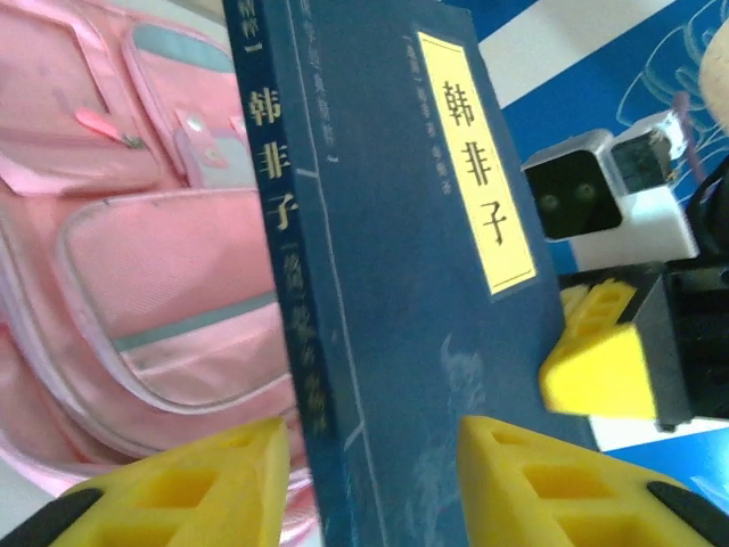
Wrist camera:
<question>Looking at this frame, how far are the fingertips from the bag near (137, 285)? (Unit: inches)</question>
<answer>8.6in.</answer>
